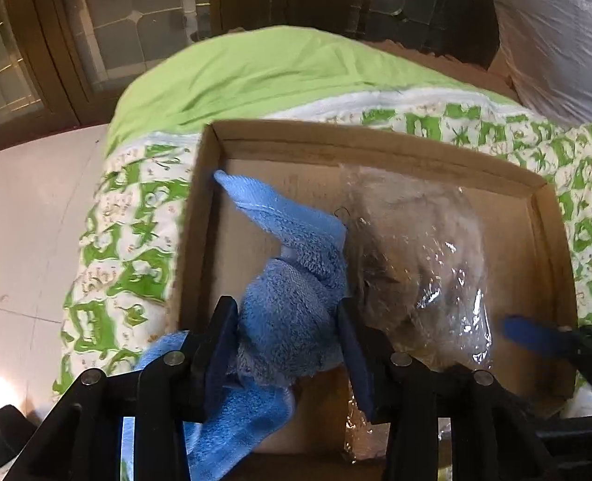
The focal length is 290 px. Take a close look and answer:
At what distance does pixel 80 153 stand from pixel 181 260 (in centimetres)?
104.0

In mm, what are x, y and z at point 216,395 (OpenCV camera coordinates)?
(-23, 46, 75)

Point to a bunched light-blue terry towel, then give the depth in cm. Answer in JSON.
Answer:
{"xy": [289, 305], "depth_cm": 11.2}

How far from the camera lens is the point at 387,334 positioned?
5.83 inches

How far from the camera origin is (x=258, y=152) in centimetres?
18.3

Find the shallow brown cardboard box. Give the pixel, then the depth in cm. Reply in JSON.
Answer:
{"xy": [382, 142], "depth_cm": 17.7}

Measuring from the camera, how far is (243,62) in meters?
0.22

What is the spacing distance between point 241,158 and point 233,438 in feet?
0.55

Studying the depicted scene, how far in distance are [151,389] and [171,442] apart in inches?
0.76

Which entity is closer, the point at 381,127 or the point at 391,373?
the point at 391,373

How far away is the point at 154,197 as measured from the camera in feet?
0.67

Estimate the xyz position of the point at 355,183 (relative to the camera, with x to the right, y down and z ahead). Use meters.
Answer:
(0.038, -0.036, 0.178)

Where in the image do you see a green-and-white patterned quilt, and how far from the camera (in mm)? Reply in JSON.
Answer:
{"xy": [125, 236], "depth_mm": 184}

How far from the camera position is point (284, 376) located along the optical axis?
0.11m

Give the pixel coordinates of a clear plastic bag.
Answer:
(423, 259)

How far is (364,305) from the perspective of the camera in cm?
15.1

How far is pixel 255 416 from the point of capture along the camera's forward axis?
4.80 inches

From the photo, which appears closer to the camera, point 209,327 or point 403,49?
point 209,327

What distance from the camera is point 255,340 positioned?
0.11 meters

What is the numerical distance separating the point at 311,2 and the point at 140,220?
820 millimetres

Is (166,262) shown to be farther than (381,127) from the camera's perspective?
No
